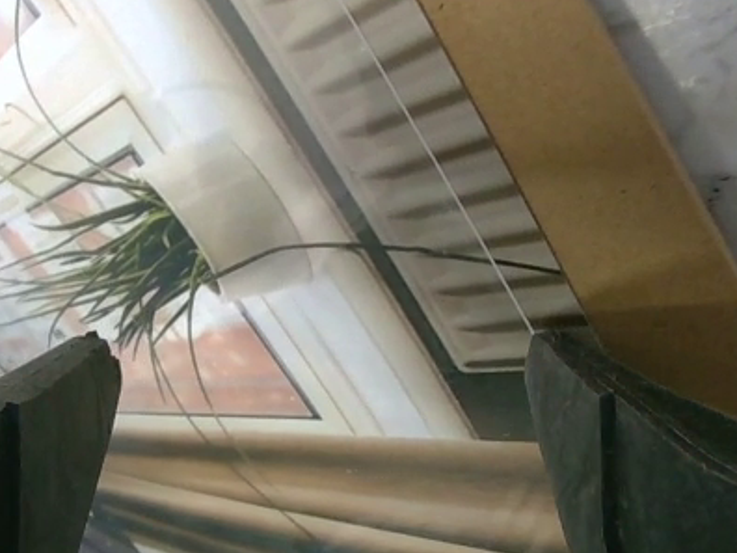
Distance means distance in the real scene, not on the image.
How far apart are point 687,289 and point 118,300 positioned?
0.657 ft

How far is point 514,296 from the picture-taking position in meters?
0.150

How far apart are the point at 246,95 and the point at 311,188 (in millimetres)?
25

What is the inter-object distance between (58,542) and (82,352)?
3.1 cm

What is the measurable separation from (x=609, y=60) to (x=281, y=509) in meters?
0.232

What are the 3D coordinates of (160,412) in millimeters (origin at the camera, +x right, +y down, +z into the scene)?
(-87, 57, 307)

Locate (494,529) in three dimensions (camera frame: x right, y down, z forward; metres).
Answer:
(0.035, 0.071, 0.209)

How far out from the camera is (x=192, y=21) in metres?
0.155

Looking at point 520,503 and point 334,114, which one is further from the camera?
point 520,503

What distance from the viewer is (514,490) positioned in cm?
19.2

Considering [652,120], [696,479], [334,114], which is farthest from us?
[334,114]

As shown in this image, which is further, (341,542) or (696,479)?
(341,542)

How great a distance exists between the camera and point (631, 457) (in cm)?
9.7

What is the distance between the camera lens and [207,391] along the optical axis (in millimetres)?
267

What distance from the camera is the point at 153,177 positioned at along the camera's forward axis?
0.658 ft

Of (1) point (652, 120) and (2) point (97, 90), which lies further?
(2) point (97, 90)

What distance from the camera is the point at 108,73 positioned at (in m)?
0.184

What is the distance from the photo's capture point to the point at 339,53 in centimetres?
13.8

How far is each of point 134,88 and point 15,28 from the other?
47 mm

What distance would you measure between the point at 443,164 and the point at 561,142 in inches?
0.97

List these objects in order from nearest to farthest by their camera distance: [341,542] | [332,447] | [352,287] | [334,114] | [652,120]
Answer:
[652,120], [334,114], [352,287], [332,447], [341,542]

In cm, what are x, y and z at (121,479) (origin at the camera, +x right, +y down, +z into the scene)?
(-13.7, 11.2, 40.4)

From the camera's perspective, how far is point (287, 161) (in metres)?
0.165
